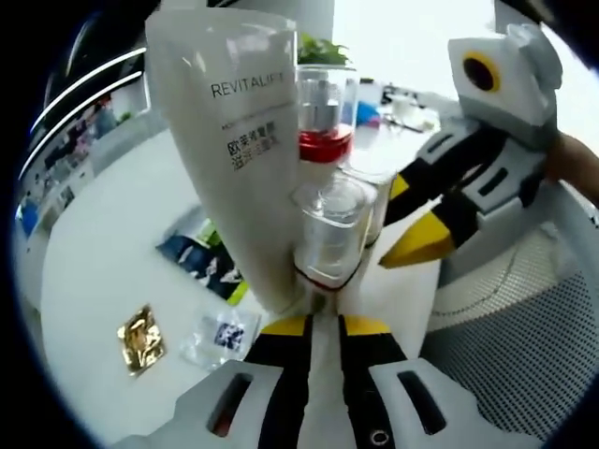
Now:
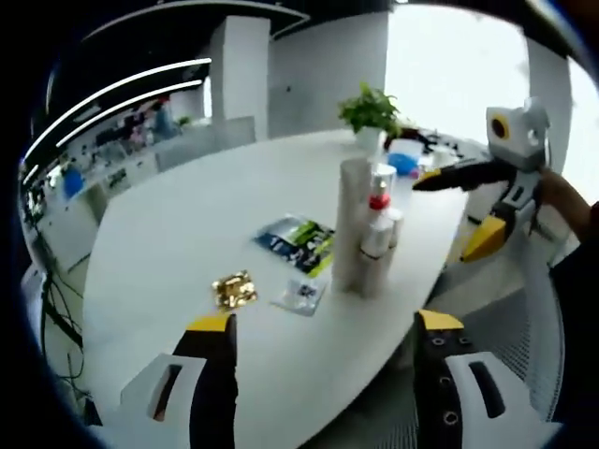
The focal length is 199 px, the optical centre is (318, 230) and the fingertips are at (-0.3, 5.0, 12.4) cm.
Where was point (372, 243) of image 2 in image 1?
[316, 258]
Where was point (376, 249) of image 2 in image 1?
[328, 267]
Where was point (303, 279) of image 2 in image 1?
[221, 311]
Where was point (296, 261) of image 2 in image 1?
[209, 278]
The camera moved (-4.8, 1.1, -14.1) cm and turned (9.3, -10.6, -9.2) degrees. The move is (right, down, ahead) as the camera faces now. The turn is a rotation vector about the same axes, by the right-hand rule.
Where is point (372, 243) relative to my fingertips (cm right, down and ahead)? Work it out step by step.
In image 1: (316, 258)
Lens distortion: small
Without the rotation = (316, 258) rotated by (-9.3, 10.6, 9.2) degrees = (346, 295)
Shift in y = 295 - 243 = 52 px
Pixels from centre = 295 - 230 = 65 px
Depth = (focal length * move down - pixels from centre * move ahead) / shift = (199 * 1.1 - 65 * (-14.1)) / 52 = (218.9 - (-916.5)) / 52 = 1135.4 / 52 = 21.8 cm
Right of the camera = (x - centre x) * depth / focal length = (372 - 318) * 21.8 / 199 = 5.9 cm
Down from the camera = (y - centre y) * depth / focal length = (243 - 230) * 21.8 / 199 = 1.4 cm
From the fingertips = (right, down, depth) - fingertips = (5.9, 1.4, 21.8) - (-0.3, 5.0, 12.4) = (6.2, -3.6, 9.4) cm
Between the fingers? no
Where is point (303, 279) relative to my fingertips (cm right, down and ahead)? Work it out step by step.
In image 1: (221, 311)
Lens distortion: too large to triangulate
Depth by eye: about 29.6 cm
Right of the camera: about -2.4 cm
Down from the camera: about 7.4 cm
From the fingertips = (right, down, depth) - fingertips = (-2.4, 7.4, 29.6) - (-0.3, 5.0, 12.4) = (-2.1, 2.4, 17.2) cm
Between the fingers? no
